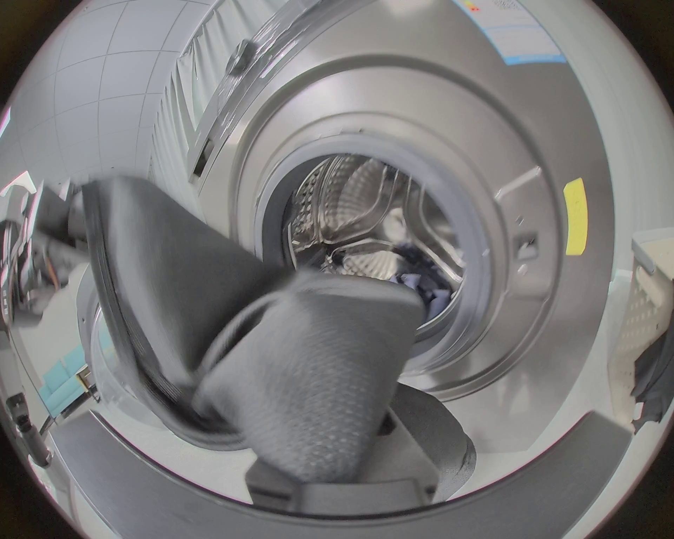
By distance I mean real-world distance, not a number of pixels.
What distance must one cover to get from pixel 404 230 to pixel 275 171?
1.082ft

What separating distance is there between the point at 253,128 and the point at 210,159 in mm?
134

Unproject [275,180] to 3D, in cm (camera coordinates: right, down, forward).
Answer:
(-7.6, -10.9, 20.5)

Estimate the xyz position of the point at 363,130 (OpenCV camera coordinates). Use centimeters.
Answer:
(2.3, -12.2, 13.6)

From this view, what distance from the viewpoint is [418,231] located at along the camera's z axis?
40.6cm

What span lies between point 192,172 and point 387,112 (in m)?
0.386

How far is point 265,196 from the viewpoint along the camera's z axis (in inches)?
8.88

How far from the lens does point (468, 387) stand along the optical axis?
176 millimetres

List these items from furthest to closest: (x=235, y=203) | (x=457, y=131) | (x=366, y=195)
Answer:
1. (x=366, y=195)
2. (x=235, y=203)
3. (x=457, y=131)

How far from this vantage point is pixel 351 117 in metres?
0.137

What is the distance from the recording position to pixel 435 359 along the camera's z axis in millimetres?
188

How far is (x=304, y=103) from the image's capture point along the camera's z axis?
0.149 m

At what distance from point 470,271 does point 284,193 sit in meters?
0.242

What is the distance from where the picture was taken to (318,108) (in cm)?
14.6

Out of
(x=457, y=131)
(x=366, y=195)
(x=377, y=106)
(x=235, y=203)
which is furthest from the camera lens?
(x=366, y=195)

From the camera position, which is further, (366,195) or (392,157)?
(366,195)

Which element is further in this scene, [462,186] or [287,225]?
[287,225]

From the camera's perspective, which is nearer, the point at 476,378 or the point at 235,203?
the point at 476,378

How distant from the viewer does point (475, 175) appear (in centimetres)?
11.0

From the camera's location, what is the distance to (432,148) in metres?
0.118

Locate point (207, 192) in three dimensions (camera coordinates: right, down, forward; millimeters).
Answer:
(-260, -153, 301)

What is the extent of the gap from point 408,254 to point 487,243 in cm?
33.0

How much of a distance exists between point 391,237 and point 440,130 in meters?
0.352
